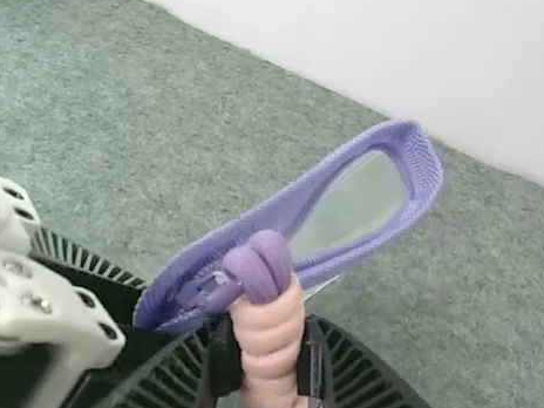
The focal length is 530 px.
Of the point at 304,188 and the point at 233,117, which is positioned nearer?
the point at 304,188

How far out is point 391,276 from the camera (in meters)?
0.404

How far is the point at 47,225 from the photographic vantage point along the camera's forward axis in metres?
0.380

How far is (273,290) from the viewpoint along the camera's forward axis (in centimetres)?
11.0

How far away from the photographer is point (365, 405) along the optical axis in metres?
0.093

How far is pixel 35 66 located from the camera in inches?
18.91

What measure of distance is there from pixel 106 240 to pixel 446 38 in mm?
326

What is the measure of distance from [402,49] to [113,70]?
10.31 inches

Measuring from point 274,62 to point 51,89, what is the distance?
8.32 inches

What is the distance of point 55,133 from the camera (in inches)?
17.17

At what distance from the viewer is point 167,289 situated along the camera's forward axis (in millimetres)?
148

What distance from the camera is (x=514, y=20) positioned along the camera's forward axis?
0.423 metres

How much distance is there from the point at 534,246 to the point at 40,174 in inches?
16.04

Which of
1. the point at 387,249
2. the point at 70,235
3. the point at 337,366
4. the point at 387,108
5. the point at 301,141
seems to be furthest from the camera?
the point at 387,108

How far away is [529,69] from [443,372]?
0.871 feet

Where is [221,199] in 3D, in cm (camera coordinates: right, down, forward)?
(-4.0, -0.3, 42.2)

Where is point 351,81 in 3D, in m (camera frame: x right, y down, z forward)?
(0.078, -0.121, 0.525)

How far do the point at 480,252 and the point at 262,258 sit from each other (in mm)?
371

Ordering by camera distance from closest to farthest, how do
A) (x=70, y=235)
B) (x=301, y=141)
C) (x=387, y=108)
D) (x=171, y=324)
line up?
(x=171, y=324)
(x=70, y=235)
(x=301, y=141)
(x=387, y=108)

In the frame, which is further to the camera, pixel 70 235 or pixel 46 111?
pixel 46 111

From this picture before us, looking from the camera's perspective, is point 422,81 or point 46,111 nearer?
point 46,111

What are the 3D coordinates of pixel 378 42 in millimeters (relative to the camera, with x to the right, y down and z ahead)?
(98, -148, 488)

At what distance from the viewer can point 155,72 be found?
50.5 cm
